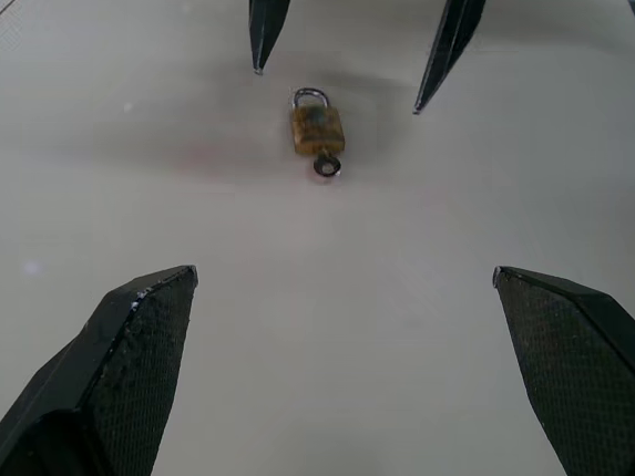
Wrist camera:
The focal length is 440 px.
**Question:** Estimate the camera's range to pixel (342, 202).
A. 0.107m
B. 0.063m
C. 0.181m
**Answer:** C

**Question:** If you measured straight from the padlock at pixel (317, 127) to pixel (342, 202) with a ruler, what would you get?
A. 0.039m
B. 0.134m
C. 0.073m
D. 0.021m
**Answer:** A

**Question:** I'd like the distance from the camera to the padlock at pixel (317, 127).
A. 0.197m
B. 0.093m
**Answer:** A

